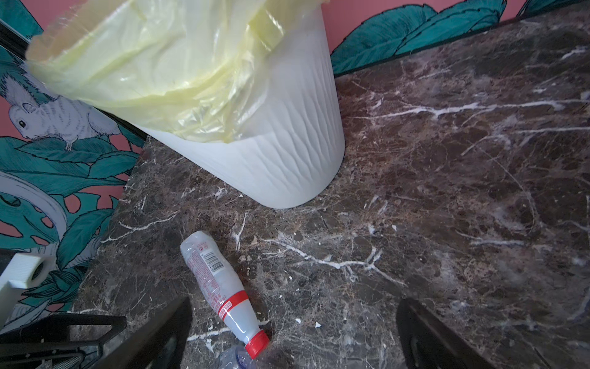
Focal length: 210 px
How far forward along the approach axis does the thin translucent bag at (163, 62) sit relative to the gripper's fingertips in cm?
That'd be 8.9 cm.

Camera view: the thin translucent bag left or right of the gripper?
Left, I think.

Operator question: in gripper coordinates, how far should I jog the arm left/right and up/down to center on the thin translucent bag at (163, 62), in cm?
Go 8.4 cm left and 9.7 cm up.

